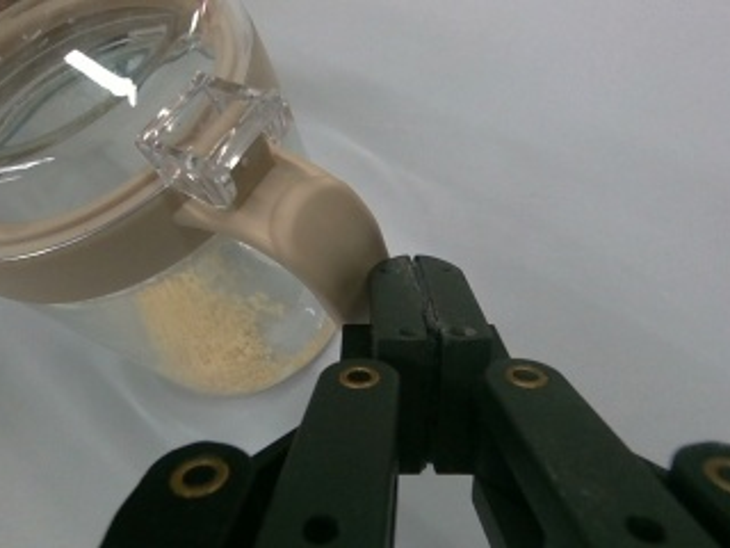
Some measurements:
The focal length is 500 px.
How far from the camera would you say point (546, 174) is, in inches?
Approx. 7.1 inches.

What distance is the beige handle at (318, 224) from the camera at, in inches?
Approx. 2.8 inches.

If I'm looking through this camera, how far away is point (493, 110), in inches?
Approx. 7.9 inches.

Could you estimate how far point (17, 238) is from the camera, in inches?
Approx. 3.3 inches.

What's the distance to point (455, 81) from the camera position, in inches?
Approx. 8.4 inches.

